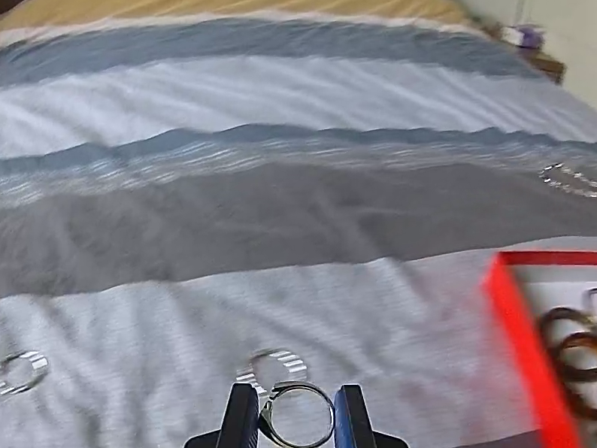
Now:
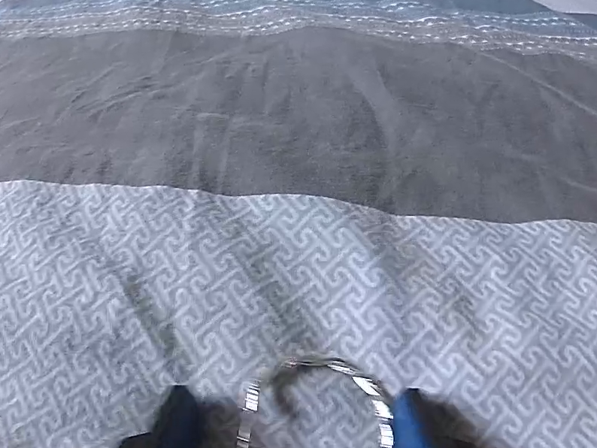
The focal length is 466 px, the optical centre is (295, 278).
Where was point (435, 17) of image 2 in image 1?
[117, 171]
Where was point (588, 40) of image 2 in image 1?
[220, 154]
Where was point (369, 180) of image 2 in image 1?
[47, 284]
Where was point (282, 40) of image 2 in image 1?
[28, 210]
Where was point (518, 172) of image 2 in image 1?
[115, 265]
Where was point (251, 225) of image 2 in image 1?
[2, 311]
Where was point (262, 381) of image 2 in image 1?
[1, 361]
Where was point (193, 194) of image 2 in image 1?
out of view
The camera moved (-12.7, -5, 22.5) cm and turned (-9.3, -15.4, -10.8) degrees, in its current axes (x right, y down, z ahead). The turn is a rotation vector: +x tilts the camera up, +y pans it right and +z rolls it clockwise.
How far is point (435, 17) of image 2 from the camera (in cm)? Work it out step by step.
Same point in image 1: (117, 171)
Lens distortion: too large to triangulate
Depth: about 26.0 cm
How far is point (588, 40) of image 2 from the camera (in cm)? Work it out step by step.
Same point in image 1: (220, 154)
Lens distortion: too large to triangulate
Depth: about 25.2 cm
